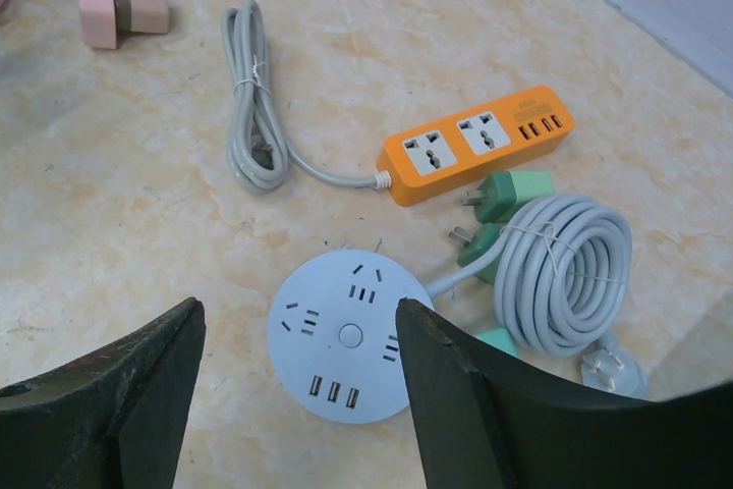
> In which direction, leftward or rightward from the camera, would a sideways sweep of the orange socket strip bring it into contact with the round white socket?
leftward
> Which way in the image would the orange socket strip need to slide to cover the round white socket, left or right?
left
